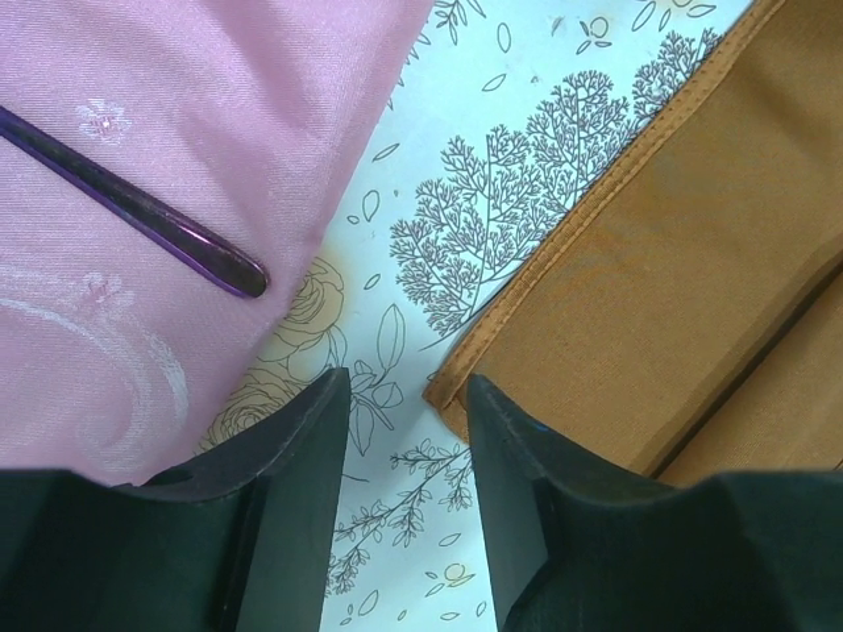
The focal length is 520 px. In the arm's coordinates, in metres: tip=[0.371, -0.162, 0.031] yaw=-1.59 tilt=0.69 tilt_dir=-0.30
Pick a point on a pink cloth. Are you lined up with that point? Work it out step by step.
Pink cloth: pixel (239, 108)
Going straight down, the gripper lands at: (398, 370)
Gap right in the picture ≈ -0.042 m
Gap up in the picture ≈ 0.073 m
Picture right, in the arm's axes = (cos(yaw), sin(yaw)) = (cos(-1.59), sin(-1.59)) = (-0.019, -1.000)
Picture up, in the arm's axes = (-sin(yaw), cos(yaw)) = (1.000, -0.019)
Move = gap right × picture right + gap up × picture up = -0.042 × (-0.019, -1.000) + 0.073 × (1.000, -0.019) = (0.074, 0.041) m
New position = tip + move = (0.371, -0.162) + (0.074, 0.041) = (0.445, -0.121) m
Distance to move = √(0.074² + 0.041²) = 0.085 m
Lined up (within 0.02 m)? 0.085 ≥ 0.02, so no
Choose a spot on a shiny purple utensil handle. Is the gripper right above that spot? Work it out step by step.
Shiny purple utensil handle: pixel (220, 262)
Going straight down, the gripper lands at: (398, 370)
Gap right in the picture ≈ -0.050 m
Gap up in the picture ≈ 0.035 m
Picture right, in the arm's axes = (cos(yaw), sin(yaw)) = (cos(-1.59), sin(-1.59)) = (-0.019, -1.000)
Picture up, in the arm's axes = (-sin(yaw), cos(yaw)) = (1.000, -0.019)
Move = gap right × picture right + gap up × picture up = -0.050 × (-0.019, -1.000) + 0.035 × (1.000, -0.019) = (0.036, 0.049) m
New position = tip + move = (0.371, -0.162) + (0.036, 0.049) = (0.407, -0.113) m
Distance to move = √(0.036² + 0.049²) = 0.061 m
Lined up (within 0.02 m)? 0.061 ≥ 0.02, so no
